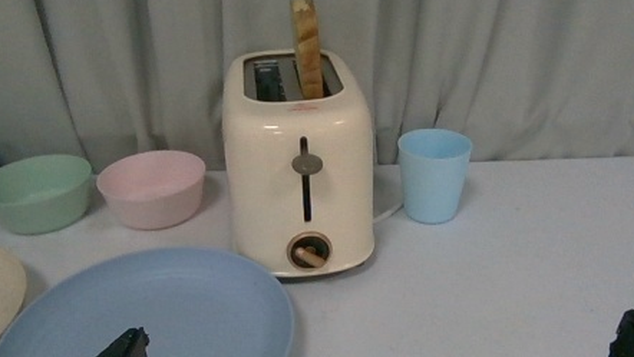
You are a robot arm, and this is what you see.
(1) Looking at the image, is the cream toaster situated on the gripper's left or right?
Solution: Left
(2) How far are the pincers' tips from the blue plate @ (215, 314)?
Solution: 41cm
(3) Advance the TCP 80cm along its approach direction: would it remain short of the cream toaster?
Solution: No
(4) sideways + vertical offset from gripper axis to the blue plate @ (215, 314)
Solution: Left by 9cm; down by 26cm
